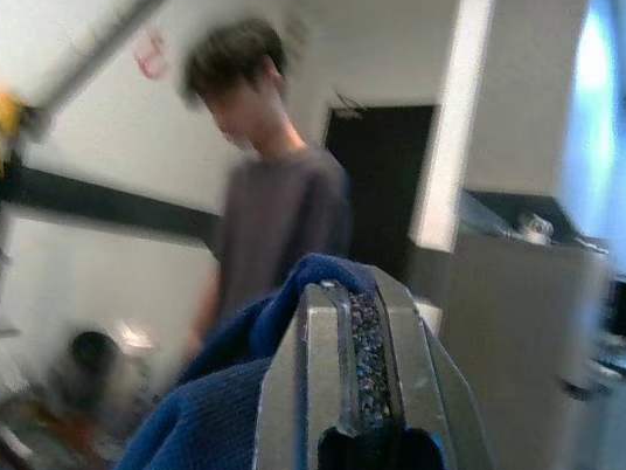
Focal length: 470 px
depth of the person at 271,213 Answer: 97.3 centimetres
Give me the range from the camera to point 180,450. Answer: 8.8 centimetres
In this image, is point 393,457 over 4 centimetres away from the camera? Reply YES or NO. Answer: YES
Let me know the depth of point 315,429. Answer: 6.5 centimetres
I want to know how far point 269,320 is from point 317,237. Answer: 82.1 centimetres
